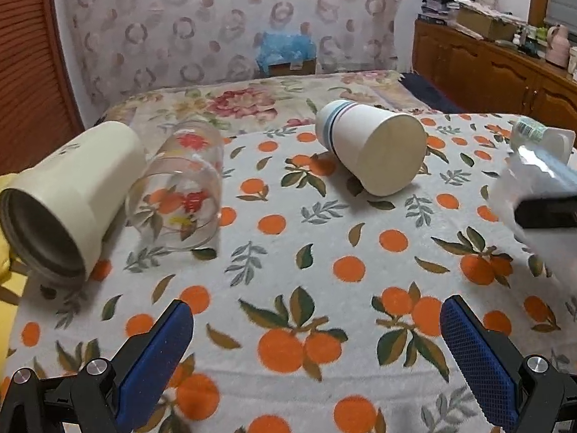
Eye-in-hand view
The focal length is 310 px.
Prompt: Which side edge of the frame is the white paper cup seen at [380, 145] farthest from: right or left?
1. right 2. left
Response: 2. left

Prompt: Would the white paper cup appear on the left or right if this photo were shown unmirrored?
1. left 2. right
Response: 2. right

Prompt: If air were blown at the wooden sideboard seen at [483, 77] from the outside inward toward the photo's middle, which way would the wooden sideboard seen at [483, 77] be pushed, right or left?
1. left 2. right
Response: 1. left

